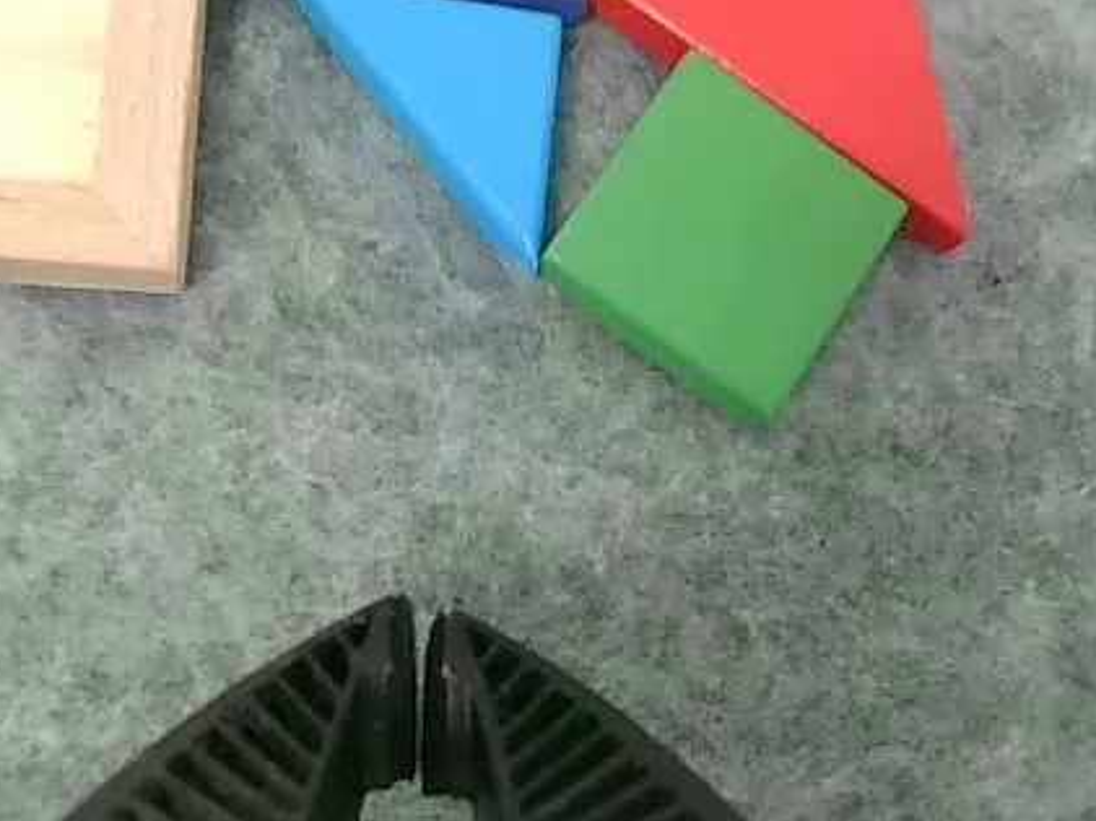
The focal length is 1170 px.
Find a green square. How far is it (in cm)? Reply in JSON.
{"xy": [725, 237], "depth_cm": 14.4}
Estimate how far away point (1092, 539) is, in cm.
15.5
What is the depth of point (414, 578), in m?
0.141
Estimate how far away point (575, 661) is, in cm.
14.2
